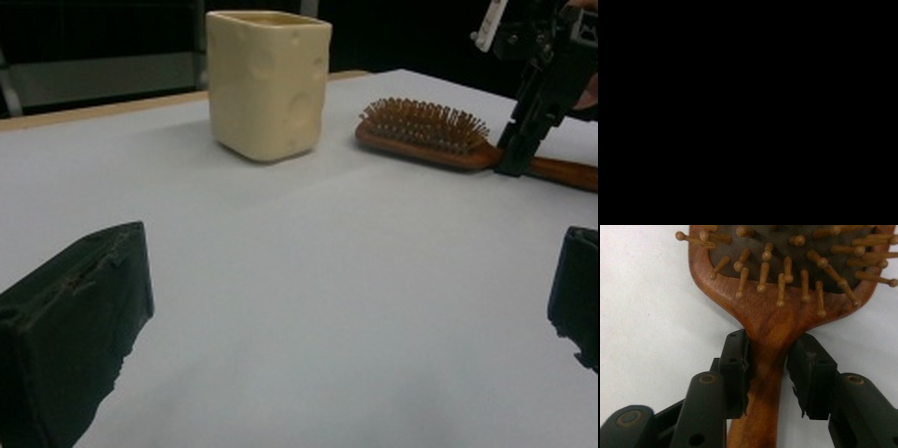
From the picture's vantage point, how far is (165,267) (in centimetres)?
23.4

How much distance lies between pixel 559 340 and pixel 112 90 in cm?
182.5

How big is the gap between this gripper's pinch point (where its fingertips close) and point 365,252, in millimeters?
148

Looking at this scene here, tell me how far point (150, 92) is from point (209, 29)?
160.3 cm

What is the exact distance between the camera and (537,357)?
19.5 cm

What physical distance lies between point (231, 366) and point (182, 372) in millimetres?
21

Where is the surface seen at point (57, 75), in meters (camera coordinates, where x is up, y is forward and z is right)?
(0.550, 1.522, -0.895)

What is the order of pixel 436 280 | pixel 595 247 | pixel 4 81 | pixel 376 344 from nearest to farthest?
pixel 595 247 → pixel 376 344 → pixel 436 280 → pixel 4 81

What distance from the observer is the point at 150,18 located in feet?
5.426

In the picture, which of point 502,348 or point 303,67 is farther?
point 303,67

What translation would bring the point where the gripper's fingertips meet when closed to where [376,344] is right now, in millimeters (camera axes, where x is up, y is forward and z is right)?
(-51, 83, 25)

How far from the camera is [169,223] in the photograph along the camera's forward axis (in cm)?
27.2

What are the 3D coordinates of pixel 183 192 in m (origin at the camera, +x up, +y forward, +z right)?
(0.023, 0.308, -0.086)

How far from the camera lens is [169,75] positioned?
1.772 m

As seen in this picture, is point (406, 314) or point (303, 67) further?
point (303, 67)

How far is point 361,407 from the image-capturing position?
0.549 ft

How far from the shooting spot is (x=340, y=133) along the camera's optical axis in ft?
1.445

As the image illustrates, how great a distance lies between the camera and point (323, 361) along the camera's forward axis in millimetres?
186

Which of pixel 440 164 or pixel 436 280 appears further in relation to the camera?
pixel 440 164

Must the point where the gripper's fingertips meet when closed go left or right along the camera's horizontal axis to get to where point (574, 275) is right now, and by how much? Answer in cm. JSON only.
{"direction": "right", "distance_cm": 4.4}

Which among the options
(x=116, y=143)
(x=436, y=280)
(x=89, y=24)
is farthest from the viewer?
(x=89, y=24)

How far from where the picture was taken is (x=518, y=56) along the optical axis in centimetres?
32.0

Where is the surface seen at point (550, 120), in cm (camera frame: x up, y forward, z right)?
(8.5, 32.2, 20.5)

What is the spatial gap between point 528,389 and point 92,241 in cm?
18.9

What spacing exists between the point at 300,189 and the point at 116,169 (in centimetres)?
15.0

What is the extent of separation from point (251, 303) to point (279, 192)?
122mm

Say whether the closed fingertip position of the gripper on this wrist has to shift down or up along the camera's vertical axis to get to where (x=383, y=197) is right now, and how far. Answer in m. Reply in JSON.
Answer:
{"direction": "up", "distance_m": 0.029}
